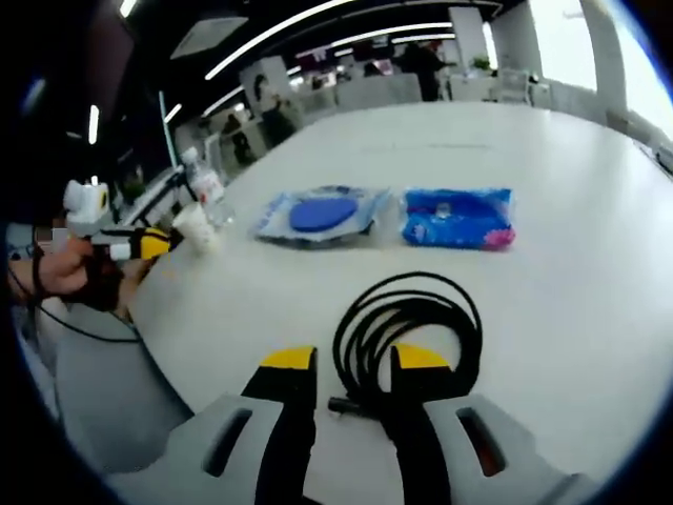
- Next: the surface at (325, 69) or the bag seen at (321, 213), which is closer to the camera? Return JSON.
- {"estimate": "bag seen at (321, 213)"}
- Next: the surface at (423, 233) or the surface at (357, 110), which is closer to the camera? Return JSON.
- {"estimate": "surface at (423, 233)"}
- Next: the surface at (490, 95) or the surface at (384, 308), which is closer to the camera? Return JSON.
- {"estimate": "surface at (384, 308)"}
- Next: the surface at (407, 264) or the surface at (528, 314), which is closer to the camera? Return JSON.
- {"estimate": "surface at (528, 314)"}
